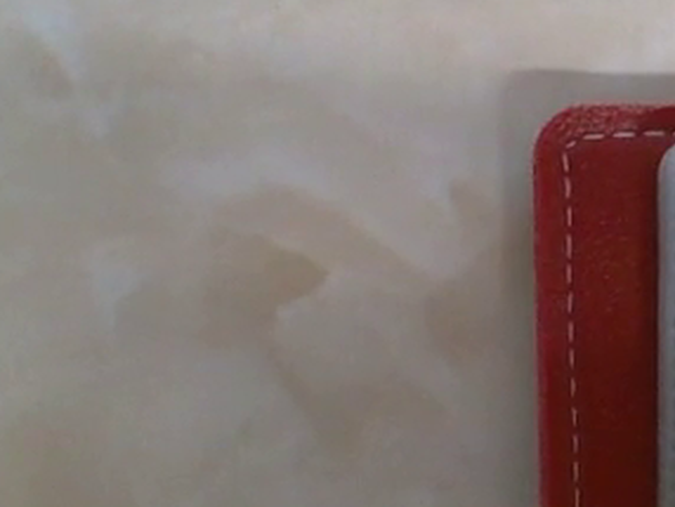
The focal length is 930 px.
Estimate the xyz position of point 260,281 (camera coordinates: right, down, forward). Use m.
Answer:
(-0.008, 0.003, 0.106)

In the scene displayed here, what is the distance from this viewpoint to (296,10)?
0.10 m

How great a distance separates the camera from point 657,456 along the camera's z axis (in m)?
0.10

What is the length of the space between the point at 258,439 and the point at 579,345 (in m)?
0.04

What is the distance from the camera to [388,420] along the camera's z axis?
0.10 meters

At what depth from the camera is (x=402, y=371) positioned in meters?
0.10

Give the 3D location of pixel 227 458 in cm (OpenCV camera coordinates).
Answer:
(-1.2, 2.4, 10.7)

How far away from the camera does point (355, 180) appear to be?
0.341 feet

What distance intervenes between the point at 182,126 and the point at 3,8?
0.03 meters

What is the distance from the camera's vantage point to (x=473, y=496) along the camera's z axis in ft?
0.34

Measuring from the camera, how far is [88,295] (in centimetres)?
10.8

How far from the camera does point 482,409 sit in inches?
4.05

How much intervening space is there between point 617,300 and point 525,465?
2.1cm

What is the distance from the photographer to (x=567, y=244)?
0.10 metres

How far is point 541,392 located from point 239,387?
0.03 m

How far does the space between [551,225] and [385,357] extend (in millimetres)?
23

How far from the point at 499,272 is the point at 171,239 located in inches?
1.46

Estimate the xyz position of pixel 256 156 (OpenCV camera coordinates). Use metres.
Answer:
(-0.009, -0.011, 0.105)
